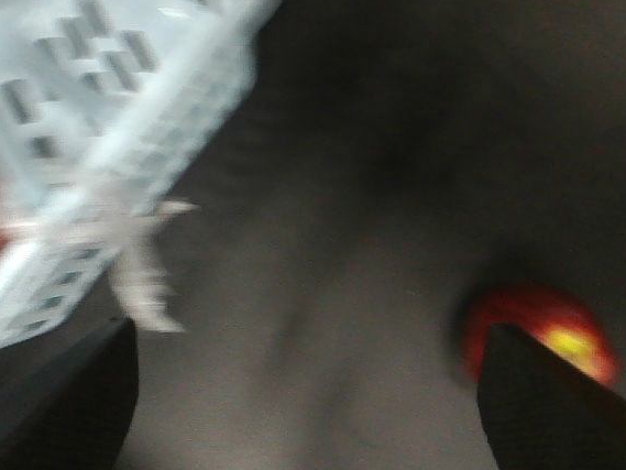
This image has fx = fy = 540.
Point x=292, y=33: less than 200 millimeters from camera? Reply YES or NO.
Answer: NO.
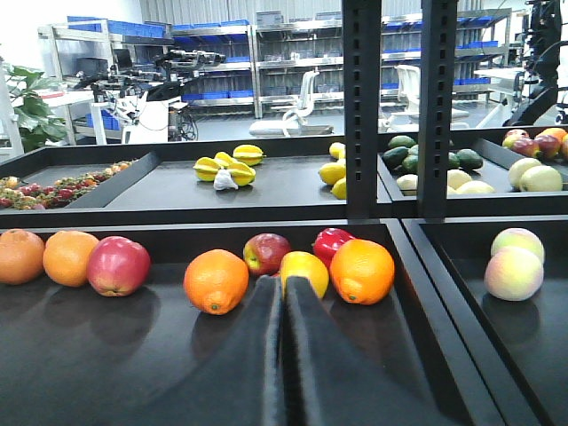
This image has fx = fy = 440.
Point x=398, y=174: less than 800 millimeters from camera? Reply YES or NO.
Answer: NO.
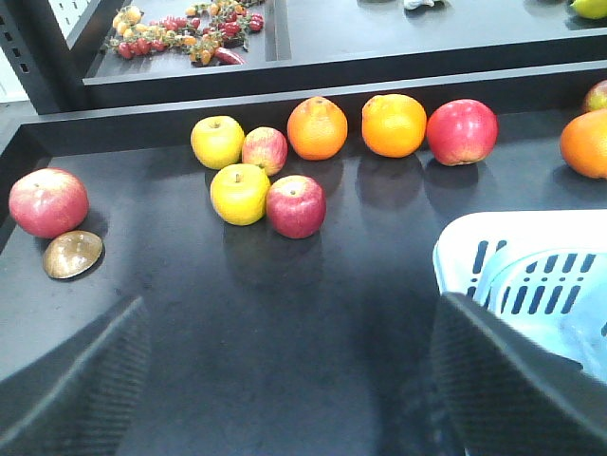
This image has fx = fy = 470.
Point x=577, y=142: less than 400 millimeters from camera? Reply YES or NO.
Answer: NO.
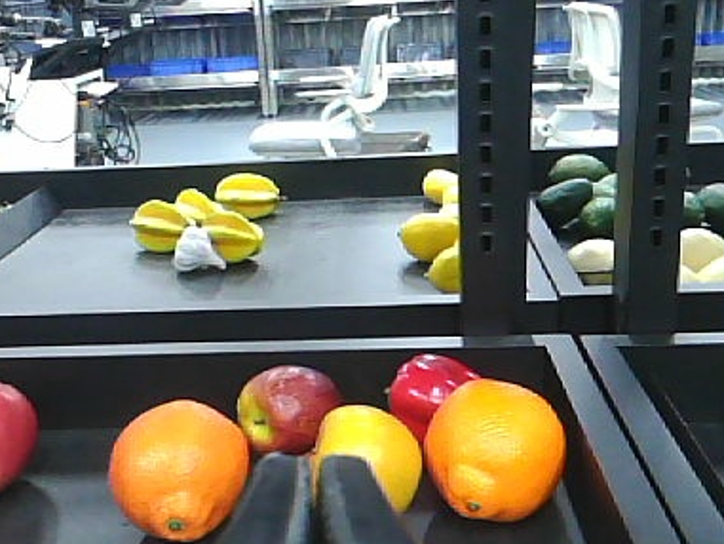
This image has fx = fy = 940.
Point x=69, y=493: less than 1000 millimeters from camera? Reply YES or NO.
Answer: YES.
